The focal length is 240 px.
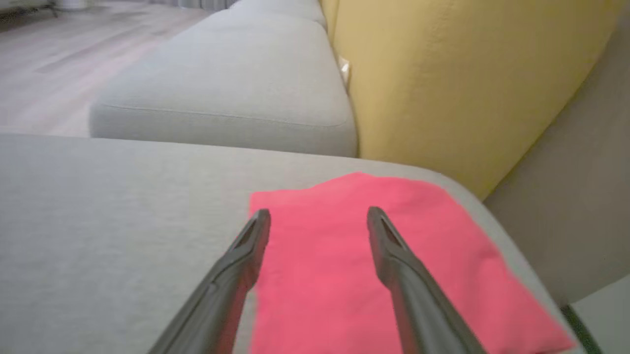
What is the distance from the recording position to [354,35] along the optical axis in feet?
2.427

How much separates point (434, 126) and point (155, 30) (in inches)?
100.65

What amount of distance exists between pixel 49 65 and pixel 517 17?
2107 millimetres

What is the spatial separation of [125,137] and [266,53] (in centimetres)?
42.1

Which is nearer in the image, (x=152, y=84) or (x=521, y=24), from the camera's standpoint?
(x=521, y=24)

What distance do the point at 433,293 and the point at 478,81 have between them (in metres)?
0.413

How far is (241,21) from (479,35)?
868 mm

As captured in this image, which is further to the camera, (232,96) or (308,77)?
(308,77)

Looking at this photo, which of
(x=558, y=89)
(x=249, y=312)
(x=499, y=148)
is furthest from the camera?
(x=499, y=148)

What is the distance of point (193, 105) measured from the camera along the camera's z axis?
0.458 m

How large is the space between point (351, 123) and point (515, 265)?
392 mm

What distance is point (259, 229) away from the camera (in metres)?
0.094

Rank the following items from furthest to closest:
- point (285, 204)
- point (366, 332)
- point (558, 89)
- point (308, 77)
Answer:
point (308, 77) → point (558, 89) → point (285, 204) → point (366, 332)

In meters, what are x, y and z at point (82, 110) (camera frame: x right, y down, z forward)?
(-1.007, -0.372, 1.003)

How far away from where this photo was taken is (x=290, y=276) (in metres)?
0.163

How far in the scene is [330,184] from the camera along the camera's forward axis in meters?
0.212

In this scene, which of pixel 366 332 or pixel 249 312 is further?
pixel 249 312

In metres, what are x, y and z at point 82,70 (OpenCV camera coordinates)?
(-1.291, -0.699, 1.277)

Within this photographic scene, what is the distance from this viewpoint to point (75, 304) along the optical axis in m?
0.155

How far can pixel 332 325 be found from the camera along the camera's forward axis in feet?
0.449

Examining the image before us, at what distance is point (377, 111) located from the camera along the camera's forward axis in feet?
1.565

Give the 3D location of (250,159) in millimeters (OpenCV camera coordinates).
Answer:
(-86, -48, 318)

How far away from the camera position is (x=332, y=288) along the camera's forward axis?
6.03 inches
